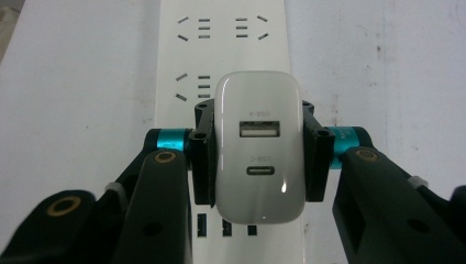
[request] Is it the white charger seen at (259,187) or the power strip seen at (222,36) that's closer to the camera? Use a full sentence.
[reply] The nearer to the camera, of the white charger seen at (259,187) and the power strip seen at (222,36), is the white charger.
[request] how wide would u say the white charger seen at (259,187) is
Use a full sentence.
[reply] The white charger seen at (259,187) measures 3 centimeters across.
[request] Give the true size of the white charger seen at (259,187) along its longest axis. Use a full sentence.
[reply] The actual length of the white charger seen at (259,187) is close to 6 centimeters.
